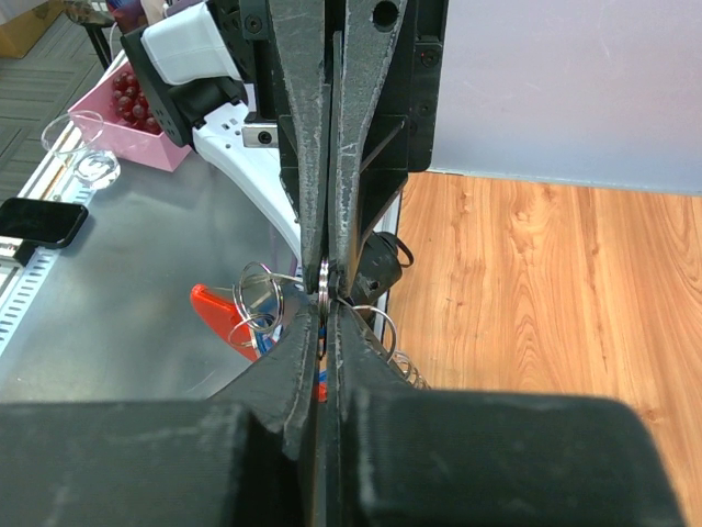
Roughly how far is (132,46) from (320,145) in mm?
392

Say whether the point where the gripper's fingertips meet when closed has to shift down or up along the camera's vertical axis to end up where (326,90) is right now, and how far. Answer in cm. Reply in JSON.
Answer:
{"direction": "up", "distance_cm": 6.7}

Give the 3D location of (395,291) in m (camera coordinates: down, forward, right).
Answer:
(0.035, 0.603, 0.055)

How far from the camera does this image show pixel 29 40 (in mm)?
2371

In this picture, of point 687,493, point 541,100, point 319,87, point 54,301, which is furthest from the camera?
point 541,100

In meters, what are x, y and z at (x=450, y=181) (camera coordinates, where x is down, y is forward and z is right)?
(-0.120, 0.702, 0.145)

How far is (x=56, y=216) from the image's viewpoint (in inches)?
26.15

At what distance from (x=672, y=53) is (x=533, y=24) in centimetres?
16.6

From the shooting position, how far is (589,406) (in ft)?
0.12

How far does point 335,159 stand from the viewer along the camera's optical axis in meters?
0.13

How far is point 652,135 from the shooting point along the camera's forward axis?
2.178 ft

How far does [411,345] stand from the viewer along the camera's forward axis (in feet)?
1.85

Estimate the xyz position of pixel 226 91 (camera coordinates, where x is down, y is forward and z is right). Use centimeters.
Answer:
(-18.2, 48.9, -13.2)

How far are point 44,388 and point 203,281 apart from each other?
0.23 m

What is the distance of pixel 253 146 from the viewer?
0.700 feet

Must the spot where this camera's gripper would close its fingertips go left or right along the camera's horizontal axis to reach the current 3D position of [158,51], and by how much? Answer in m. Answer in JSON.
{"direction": "left", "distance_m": 0.160}

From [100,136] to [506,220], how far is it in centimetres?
61.7

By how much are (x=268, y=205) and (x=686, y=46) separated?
1.695 feet

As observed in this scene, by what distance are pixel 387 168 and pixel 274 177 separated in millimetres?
305

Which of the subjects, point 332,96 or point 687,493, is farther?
point 687,493

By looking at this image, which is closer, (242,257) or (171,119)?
(171,119)

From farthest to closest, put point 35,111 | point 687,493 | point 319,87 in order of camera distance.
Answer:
1. point 35,111
2. point 687,493
3. point 319,87

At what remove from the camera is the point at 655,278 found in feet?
1.99

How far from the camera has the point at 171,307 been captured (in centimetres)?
59.4

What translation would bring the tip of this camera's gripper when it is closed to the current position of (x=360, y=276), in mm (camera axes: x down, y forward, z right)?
(-5, 307, 24)

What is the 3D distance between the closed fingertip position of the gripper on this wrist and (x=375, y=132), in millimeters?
70

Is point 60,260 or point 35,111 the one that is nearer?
point 60,260
